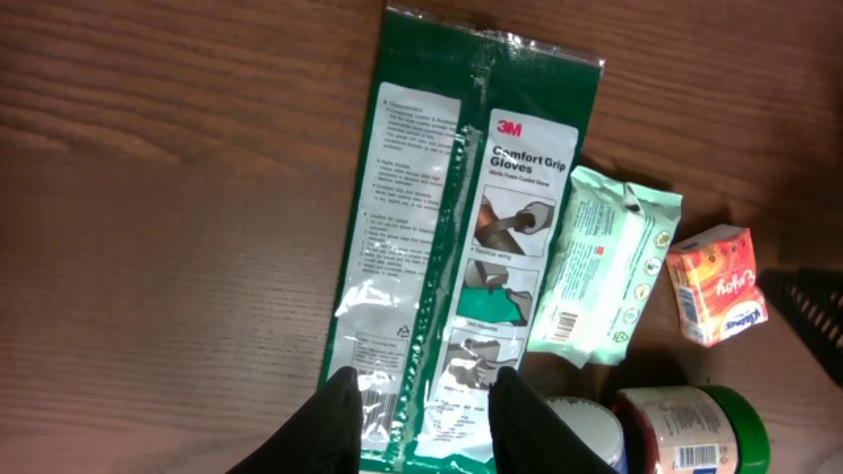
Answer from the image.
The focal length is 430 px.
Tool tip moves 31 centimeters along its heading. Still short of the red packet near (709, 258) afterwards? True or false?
False
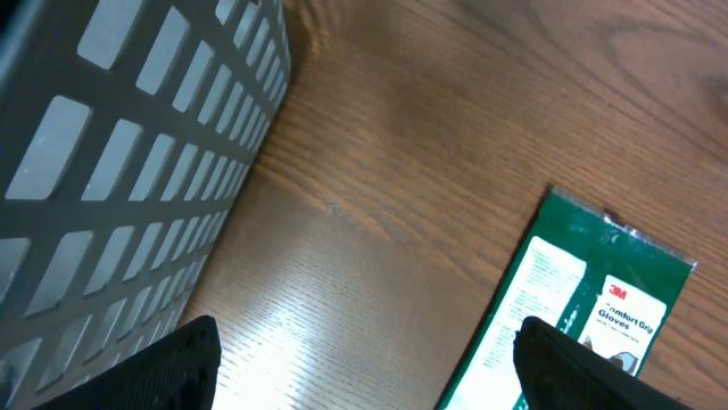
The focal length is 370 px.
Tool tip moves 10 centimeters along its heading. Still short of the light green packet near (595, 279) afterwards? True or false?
True
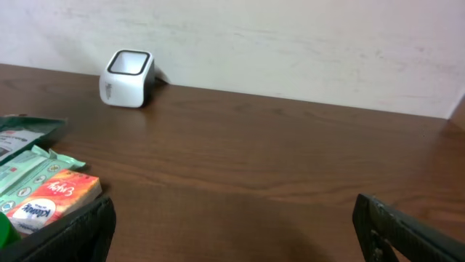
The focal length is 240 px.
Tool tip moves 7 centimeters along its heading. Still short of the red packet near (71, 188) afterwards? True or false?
True
